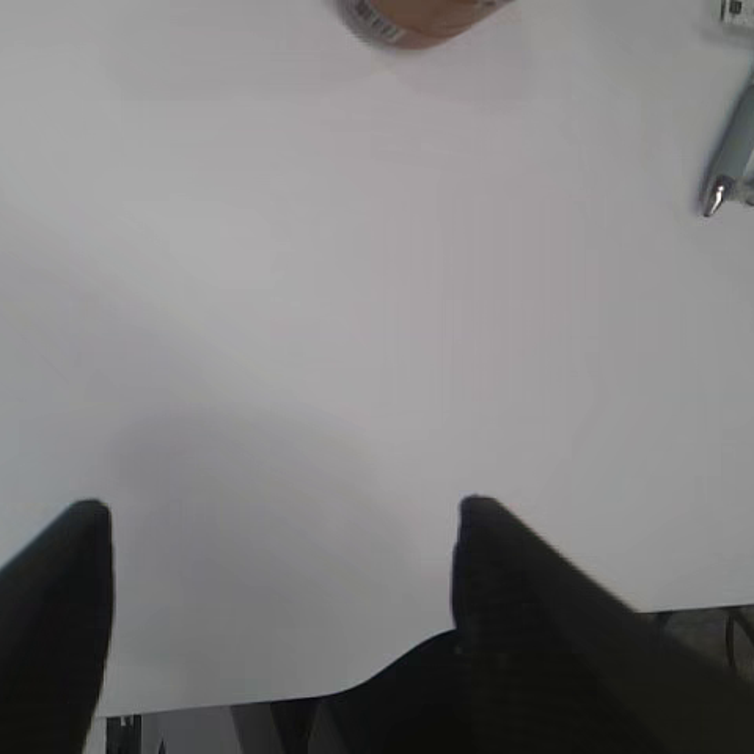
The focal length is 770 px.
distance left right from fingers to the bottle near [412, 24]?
Close to 43 millimetres to the right.

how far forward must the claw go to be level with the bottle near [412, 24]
It's 174 millimetres.

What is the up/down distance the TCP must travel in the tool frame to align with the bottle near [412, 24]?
Around 81 millimetres up, I think.

